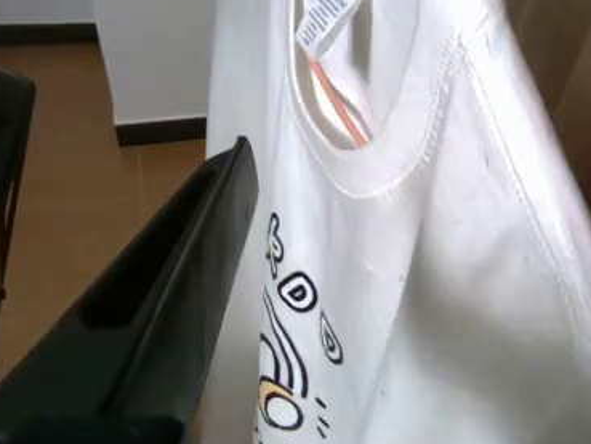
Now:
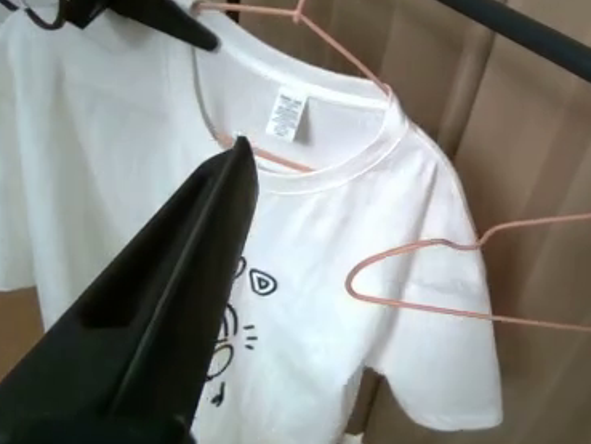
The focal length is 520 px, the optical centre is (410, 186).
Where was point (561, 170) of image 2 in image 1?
out of view
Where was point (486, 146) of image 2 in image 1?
out of view
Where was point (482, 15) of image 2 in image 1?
out of view
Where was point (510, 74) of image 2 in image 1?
out of view
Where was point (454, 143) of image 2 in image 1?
out of view
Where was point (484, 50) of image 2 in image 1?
out of view
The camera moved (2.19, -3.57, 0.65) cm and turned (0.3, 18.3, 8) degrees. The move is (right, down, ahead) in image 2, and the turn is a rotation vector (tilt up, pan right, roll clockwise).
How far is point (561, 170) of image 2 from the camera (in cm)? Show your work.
Match in image 1: out of view, so can't triangulate
Depth by eye ≈ 70.9 cm
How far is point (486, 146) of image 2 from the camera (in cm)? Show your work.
Match in image 1: out of view, so can't triangulate
Depth by eye ≈ 78.3 cm
